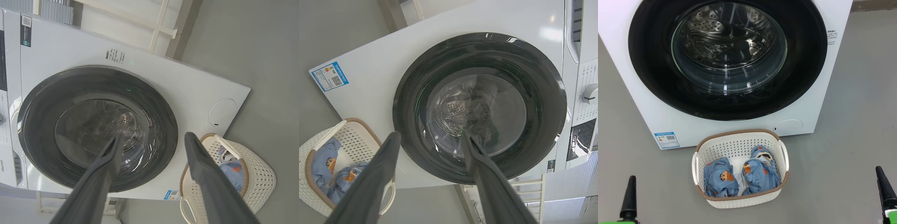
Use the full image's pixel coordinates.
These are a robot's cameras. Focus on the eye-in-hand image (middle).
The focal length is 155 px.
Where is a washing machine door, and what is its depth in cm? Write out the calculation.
Pixel: (423, 93)
Edges: (393, 120), (566, 94)
Apparent span = sqrt((566 - 393)^2 + (120 - 94)^2) = 175 px
True span ≈ 43.6 cm
Depth = focal length * true span / apparent span = 155 * 43.6 / 175 = 38.6 cm
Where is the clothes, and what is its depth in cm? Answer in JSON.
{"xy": [322, 165], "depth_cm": 37.6}
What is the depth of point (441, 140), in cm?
52.3
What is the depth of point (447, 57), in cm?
34.8
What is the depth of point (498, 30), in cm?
32.9
